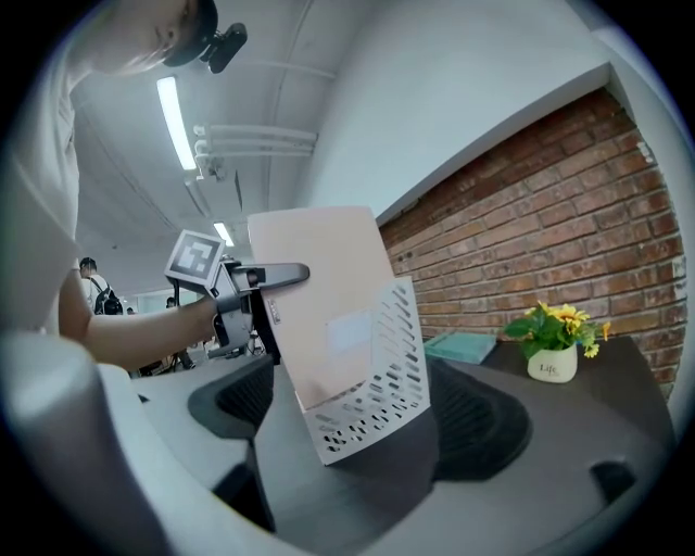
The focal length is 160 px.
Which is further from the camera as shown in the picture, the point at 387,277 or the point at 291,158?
the point at 291,158

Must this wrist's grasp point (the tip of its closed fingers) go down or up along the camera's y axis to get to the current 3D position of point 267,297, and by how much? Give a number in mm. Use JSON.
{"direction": "up", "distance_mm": 23}

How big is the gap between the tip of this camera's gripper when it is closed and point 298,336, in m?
0.15

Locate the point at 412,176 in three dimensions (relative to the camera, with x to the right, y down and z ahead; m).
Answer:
(0.259, -0.416, 0.591)

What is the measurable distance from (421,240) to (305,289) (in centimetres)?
69.6

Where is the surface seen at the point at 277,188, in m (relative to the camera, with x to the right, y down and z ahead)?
(-1.281, -1.576, 2.568)

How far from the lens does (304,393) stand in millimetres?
214

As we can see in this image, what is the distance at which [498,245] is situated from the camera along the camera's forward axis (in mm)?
452

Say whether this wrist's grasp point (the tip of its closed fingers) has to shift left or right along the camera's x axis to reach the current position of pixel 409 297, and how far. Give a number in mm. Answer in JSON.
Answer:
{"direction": "right", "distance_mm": 129}

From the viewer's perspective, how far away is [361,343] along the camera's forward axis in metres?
0.27

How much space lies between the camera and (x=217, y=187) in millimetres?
1734

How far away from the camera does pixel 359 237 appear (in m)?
0.31

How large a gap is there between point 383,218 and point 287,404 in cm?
92.5

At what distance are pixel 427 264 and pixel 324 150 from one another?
58.35 inches

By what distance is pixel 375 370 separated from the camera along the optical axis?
26.6cm

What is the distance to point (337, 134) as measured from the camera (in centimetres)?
110.9

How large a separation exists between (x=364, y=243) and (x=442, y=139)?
1.771 feet

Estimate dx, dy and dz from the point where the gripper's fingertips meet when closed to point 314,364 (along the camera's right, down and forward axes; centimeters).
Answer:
(-4.7, 8.2, 12.6)

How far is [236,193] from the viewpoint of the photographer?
6.611 feet

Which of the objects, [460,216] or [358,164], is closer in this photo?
[460,216]

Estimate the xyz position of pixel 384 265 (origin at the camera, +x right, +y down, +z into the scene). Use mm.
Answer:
(70, -22, 317)

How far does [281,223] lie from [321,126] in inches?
74.96

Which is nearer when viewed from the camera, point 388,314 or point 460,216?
point 388,314

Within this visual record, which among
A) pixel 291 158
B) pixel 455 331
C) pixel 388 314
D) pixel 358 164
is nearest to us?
pixel 388 314

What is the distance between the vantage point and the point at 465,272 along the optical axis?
1.911 ft

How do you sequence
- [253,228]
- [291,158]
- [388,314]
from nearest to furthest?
[253,228] < [388,314] < [291,158]

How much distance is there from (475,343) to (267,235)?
69.5cm
